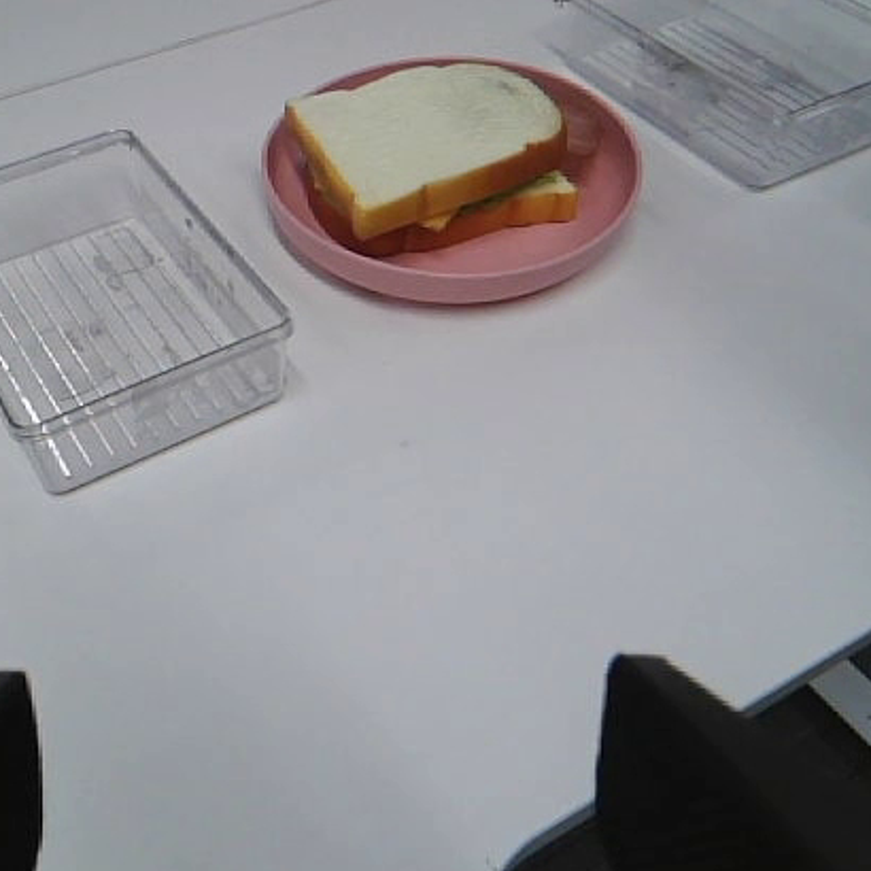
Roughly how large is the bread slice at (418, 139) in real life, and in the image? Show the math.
True span ≈ 13.8 cm
Edge pixels: (315, 174), (547, 97)
Span in the image = √((547 − 315)² + (174 − 97)²) = 244 px
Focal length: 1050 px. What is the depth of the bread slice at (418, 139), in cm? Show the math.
Distance = focal length × true span / span in the image = 1050 × 13.8 / 244 = 59.4 cm
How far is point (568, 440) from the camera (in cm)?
48.3
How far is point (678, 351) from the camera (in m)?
0.521
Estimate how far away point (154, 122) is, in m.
0.673
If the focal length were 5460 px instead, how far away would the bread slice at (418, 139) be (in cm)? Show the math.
Distance = focal length × true span / span in the image = 5460 × 13.8 / 244 = 308.8 cm
